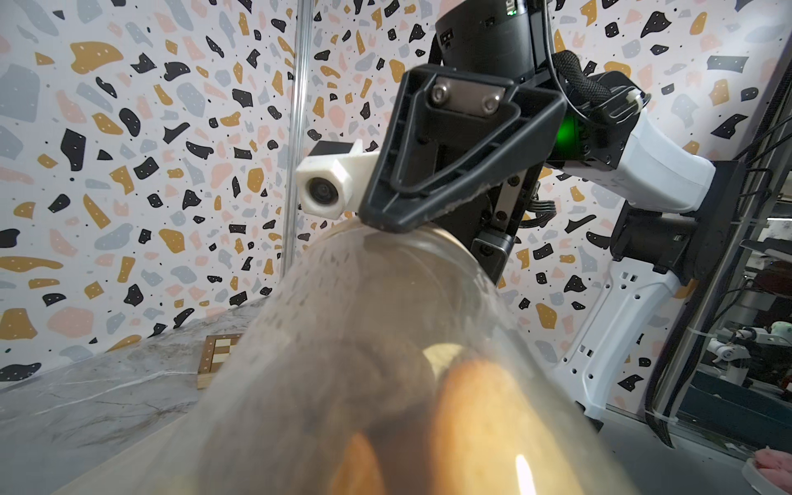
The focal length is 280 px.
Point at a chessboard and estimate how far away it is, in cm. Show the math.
Pixel: (218, 344)
Opposite edges: (197, 386), (225, 334)
Span in the image = √((225 − 197)² + (386 − 334)²) = 59 px
Real span ≈ 11.0 cm
Distance from the camera = focal length × real span / span in the image = 280 × 11.0 / 59 = 52.2 cm
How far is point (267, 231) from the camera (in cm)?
82.8
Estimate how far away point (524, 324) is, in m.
0.686
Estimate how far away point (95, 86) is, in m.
0.454
